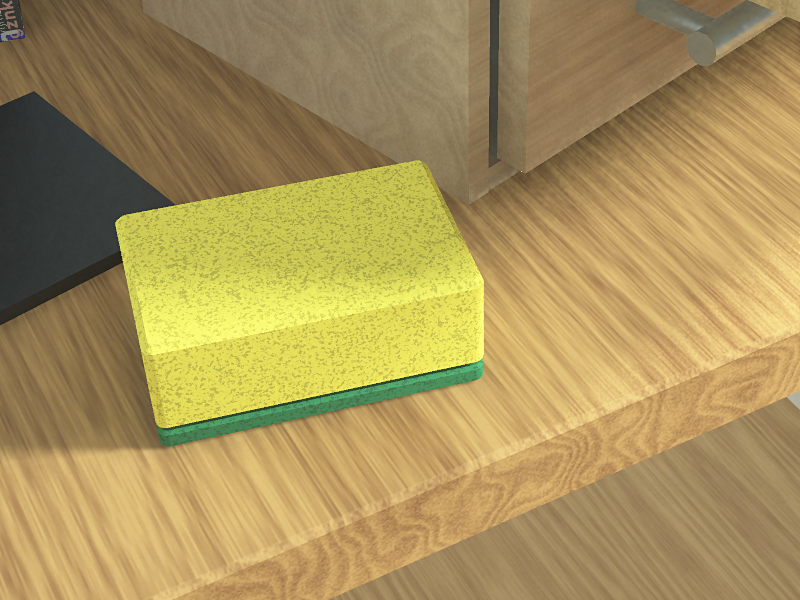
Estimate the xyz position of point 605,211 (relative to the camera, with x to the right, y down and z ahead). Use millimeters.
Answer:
(64, -28, 457)

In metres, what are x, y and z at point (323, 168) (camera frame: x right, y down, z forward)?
(-0.025, -0.043, 0.479)

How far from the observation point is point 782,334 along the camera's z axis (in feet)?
1.359

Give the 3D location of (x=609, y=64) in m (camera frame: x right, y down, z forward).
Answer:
(0.066, -0.074, 0.460)

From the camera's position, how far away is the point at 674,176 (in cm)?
47.0

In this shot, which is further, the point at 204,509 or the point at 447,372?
the point at 447,372

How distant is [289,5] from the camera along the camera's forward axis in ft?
1.582

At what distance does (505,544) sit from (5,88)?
95.4 cm

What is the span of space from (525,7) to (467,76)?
27mm

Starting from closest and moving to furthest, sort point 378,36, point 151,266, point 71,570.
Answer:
1. point 71,570
2. point 151,266
3. point 378,36

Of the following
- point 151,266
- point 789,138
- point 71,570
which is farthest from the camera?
point 789,138

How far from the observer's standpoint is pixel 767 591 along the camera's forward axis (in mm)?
1340

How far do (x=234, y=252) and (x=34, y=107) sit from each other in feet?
0.487

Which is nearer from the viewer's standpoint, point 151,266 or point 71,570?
point 71,570

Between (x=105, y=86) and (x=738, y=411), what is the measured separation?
0.249m

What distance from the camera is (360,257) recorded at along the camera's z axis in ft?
1.271

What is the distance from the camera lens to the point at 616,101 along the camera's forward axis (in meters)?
0.473

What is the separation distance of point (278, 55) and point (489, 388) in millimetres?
163

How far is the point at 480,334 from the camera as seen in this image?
15.40 inches

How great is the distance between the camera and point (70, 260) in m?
0.440

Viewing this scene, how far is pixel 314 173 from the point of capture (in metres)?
0.477

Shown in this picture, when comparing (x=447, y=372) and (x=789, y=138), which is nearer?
(x=447, y=372)
